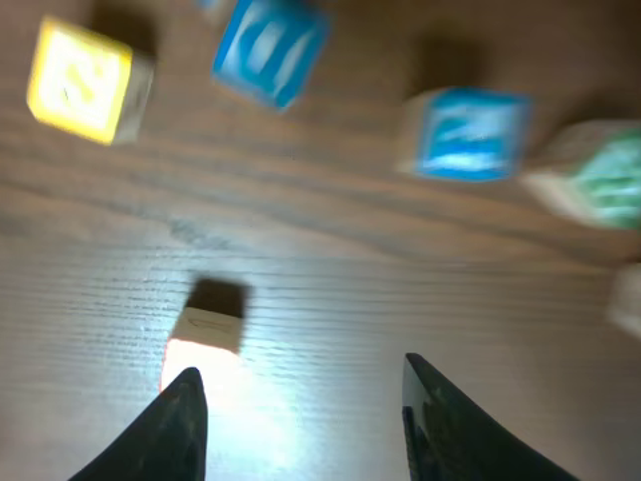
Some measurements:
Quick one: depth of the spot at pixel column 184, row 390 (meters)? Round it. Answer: The depth is 0.08 meters.
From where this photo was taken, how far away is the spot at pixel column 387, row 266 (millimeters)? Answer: It's 203 millimeters away.
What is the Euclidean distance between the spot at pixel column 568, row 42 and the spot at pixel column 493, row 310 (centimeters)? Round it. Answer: My estimate is 12 centimeters.
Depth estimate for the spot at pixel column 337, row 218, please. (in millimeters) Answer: Depth: 194 millimeters.
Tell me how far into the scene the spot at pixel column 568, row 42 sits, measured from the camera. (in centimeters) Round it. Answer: Its depth is about 18 centimeters.
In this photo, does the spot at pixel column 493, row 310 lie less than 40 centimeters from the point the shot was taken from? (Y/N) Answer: Y
